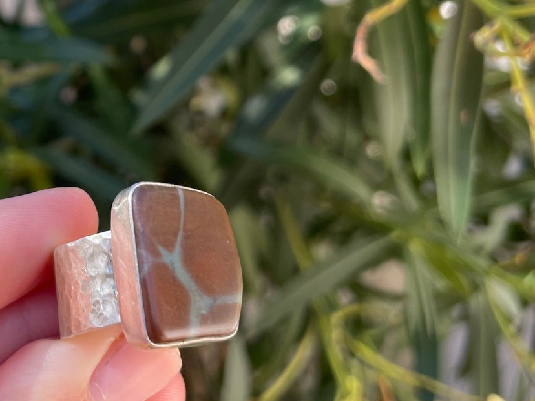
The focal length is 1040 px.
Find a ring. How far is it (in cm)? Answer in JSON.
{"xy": [153, 271], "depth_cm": 12.3}
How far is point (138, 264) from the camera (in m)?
0.122
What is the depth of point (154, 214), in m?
0.125
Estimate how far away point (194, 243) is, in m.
0.127
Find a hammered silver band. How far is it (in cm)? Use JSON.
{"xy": [86, 285], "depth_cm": 13.3}
